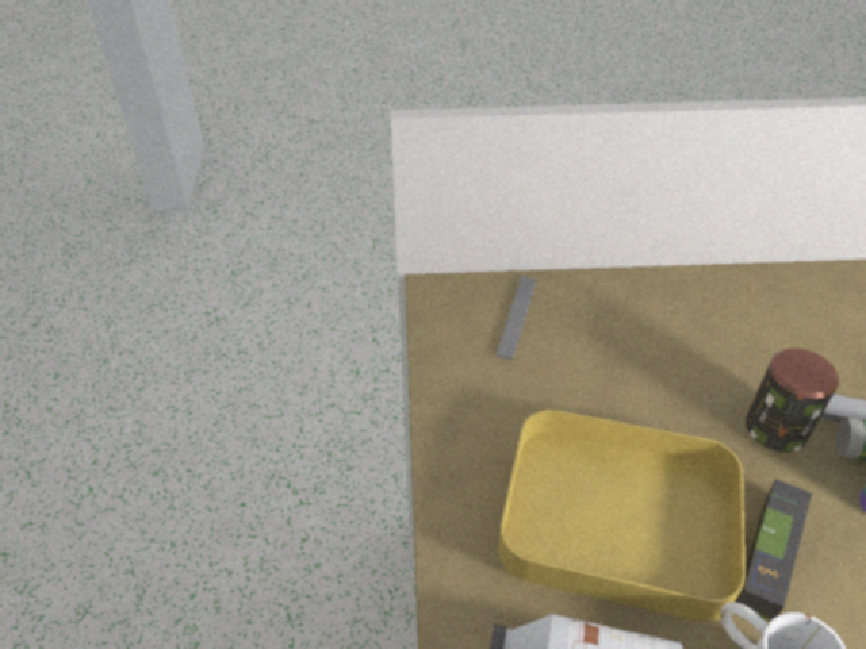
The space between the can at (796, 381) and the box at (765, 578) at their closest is 6.5 centimetres.
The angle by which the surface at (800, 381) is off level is 1 deg.
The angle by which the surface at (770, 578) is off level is 0 deg.
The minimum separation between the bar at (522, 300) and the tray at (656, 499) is 12.0 centimetres.
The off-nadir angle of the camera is 44 deg.
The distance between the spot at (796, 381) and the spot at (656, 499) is 20.1 centimetres.
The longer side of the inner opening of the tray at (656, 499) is 24.1 centimetres.
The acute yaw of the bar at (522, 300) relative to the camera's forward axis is 17 deg.
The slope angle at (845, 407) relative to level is 0 deg.
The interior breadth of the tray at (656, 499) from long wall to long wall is 19.4 centimetres.
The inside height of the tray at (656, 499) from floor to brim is 4.2 centimetres.
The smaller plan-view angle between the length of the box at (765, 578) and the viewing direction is 28 deg.
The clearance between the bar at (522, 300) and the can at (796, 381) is 29.5 centimetres.
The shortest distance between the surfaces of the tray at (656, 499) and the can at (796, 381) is 6.5 centimetres.
